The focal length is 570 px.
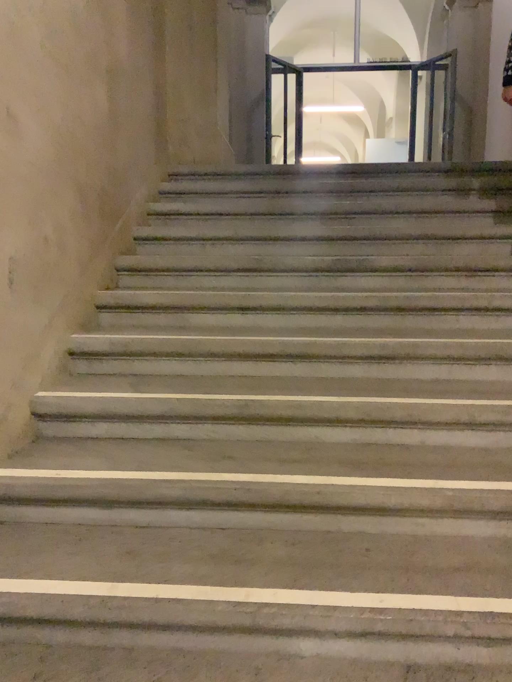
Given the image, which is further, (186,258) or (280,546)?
(186,258)

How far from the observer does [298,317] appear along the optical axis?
2.44m

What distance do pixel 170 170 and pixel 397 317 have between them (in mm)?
2064

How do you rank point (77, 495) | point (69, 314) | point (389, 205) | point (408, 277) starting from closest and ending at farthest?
point (77, 495), point (69, 314), point (408, 277), point (389, 205)

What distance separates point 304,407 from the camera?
75.5 inches

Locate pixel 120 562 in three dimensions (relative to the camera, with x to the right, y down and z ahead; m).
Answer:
(-0.35, 0.59, 1.47)

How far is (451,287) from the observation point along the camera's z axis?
2.56 m

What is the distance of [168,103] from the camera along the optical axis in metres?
3.67

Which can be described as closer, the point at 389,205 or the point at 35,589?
the point at 35,589

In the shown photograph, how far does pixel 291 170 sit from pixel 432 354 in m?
2.12

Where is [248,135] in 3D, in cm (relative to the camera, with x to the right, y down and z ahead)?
(-6, -174, 497)

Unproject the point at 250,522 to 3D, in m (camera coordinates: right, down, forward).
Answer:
(-0.01, 0.54, 1.63)

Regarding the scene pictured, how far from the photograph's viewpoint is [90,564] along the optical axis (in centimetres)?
145

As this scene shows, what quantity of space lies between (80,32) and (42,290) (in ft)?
3.75

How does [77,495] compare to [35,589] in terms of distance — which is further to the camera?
[77,495]

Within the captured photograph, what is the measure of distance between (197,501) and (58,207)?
124 cm

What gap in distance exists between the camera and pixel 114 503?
1.69m

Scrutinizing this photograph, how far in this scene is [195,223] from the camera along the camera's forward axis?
316 centimetres

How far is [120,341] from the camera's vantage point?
7.62 ft

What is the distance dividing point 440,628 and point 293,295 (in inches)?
61.5

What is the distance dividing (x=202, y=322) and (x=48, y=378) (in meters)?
0.68

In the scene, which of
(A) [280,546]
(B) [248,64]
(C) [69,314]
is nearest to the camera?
(A) [280,546]

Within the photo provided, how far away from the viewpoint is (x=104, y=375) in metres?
2.16
